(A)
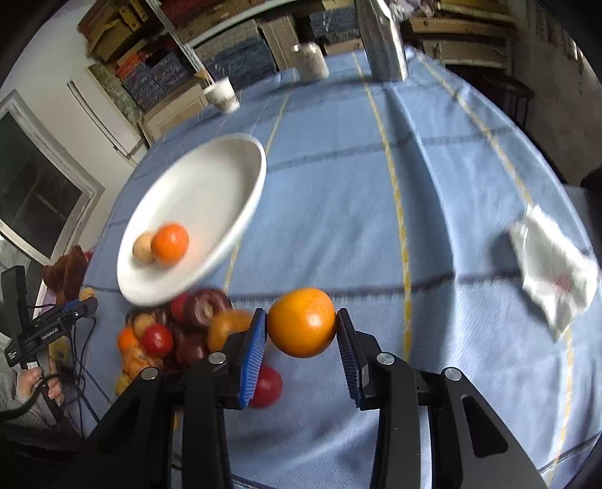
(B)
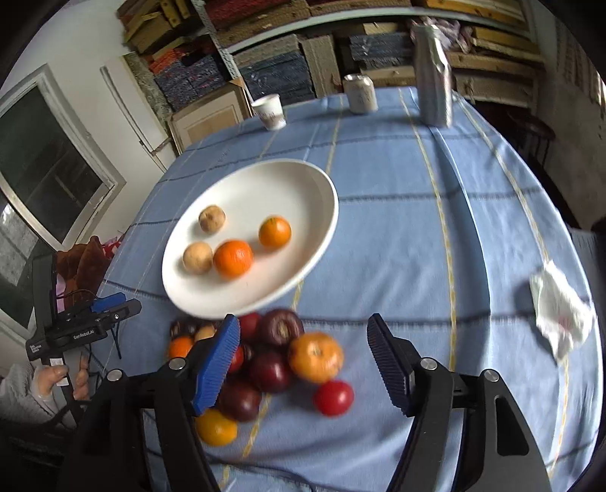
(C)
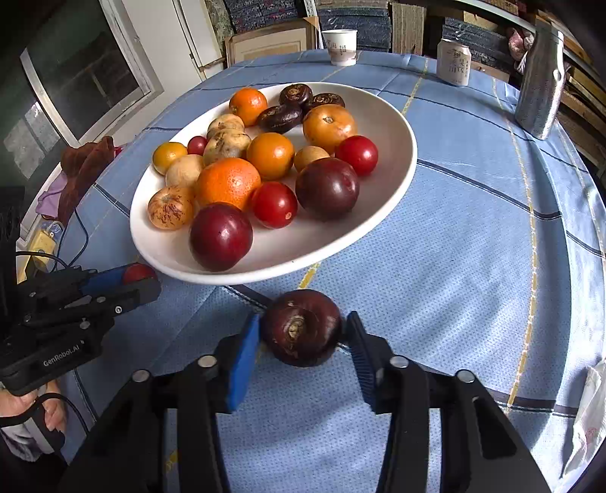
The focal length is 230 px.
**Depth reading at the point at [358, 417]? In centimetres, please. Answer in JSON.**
{"answer_cm": 10.1}

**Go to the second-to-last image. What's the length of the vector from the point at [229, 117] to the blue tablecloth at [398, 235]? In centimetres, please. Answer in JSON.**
{"answer_cm": 140.6}

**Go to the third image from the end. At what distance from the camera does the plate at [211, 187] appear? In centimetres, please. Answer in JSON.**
{"answer_cm": 29.2}

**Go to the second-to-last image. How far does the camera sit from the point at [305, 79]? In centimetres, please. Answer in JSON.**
{"answer_cm": 107.7}

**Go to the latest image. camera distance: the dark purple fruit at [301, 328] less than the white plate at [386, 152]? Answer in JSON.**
{"answer": true}

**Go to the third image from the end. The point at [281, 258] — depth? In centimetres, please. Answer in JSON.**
{"answer_cm": 20.3}

